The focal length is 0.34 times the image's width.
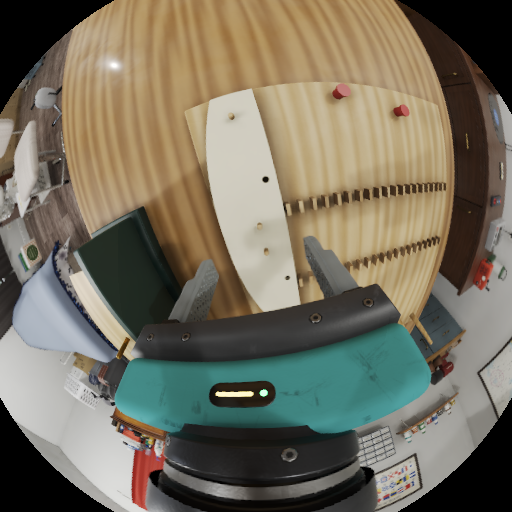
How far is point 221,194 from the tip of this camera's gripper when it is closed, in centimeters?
6.8

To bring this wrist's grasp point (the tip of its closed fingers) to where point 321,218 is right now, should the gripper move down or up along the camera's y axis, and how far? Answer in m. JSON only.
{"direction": "up", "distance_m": 0.042}

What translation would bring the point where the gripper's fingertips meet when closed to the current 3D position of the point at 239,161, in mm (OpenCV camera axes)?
(-17, -85, -13)

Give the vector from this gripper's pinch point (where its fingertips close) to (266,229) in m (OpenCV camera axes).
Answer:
(0.008, -0.028, 0.018)

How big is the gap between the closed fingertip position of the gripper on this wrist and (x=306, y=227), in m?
0.069

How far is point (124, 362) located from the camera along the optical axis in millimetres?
1435

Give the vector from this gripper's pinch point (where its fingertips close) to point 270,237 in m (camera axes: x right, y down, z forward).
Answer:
(0.012, -0.020, 0.022)

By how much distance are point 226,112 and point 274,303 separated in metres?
0.217

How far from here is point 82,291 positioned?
0.115 metres

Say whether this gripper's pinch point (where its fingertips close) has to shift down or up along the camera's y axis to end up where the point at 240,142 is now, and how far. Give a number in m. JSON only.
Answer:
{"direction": "up", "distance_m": 0.101}

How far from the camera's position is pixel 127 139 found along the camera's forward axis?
136mm

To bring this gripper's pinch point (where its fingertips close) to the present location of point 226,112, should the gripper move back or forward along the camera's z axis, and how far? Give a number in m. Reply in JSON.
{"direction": "back", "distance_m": 0.035}

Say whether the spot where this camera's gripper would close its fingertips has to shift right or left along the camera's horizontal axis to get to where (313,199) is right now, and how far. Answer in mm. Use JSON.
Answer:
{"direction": "right", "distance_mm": 53}

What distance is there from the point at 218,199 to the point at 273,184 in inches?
2.07

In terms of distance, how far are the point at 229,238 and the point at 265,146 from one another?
95 mm

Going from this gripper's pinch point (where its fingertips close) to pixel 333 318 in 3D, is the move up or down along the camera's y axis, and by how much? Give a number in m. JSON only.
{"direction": "down", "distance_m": 0.020}

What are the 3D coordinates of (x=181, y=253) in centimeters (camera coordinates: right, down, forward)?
(-9.4, -0.3, 20.9)

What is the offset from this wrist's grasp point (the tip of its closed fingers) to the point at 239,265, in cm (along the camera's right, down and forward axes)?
(-2.0, 0.9, 3.8)

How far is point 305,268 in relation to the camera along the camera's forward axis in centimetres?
20.9

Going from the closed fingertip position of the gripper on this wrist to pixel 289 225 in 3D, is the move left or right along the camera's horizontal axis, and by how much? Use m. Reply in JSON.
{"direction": "right", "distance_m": 0.033}
